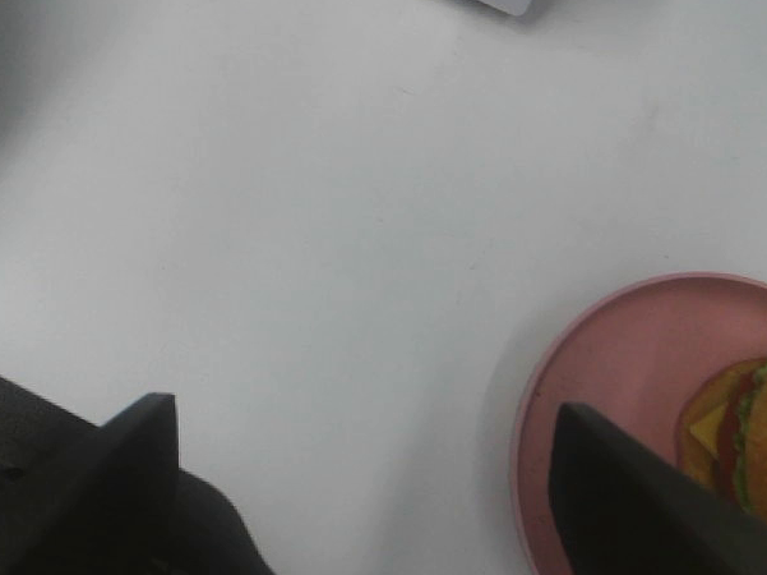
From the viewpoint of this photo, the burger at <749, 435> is 27.1 centimetres away.
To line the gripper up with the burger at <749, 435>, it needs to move 16.1 centimetres to the right.
